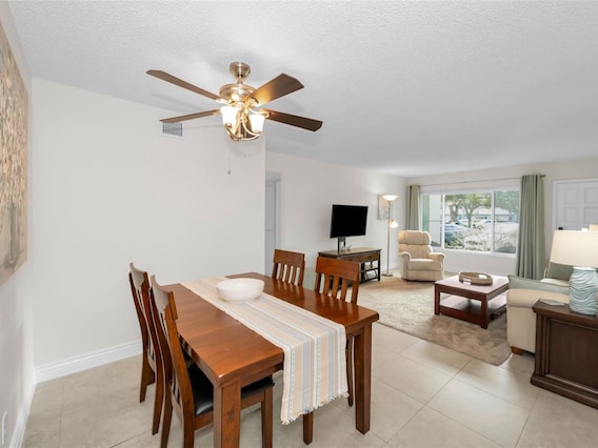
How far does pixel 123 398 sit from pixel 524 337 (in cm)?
344

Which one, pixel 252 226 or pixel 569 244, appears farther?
pixel 252 226

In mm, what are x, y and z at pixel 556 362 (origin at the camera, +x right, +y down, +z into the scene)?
(1965, 1058, 2152)

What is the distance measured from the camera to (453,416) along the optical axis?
1855mm

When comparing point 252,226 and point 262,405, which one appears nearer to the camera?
point 262,405

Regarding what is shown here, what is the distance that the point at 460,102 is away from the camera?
261cm

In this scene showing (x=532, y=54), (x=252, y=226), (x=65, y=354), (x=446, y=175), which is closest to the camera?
(x=532, y=54)

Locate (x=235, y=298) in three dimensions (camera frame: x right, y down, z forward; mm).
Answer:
(-414, 480, 1787)

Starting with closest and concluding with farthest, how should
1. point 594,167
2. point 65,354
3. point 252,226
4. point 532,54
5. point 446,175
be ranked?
point 532,54 → point 65,354 → point 252,226 → point 594,167 → point 446,175

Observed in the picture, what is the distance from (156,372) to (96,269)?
4.33ft

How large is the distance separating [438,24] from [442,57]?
1.22ft

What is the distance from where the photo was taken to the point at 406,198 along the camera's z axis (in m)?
7.47

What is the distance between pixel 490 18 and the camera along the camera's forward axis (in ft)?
4.93

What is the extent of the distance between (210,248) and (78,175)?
1329mm

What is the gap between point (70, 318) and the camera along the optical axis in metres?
2.31

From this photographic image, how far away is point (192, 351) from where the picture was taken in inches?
49.5

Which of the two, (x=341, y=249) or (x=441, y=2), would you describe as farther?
(x=341, y=249)

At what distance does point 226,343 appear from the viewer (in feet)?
4.17

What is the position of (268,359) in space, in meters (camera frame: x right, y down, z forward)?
(-0.13, 0.57, 1.17)

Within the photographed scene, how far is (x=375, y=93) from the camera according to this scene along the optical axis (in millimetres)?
2429

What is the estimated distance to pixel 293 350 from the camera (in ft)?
4.06

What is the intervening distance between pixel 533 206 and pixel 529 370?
14.2 feet

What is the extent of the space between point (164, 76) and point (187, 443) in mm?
1776
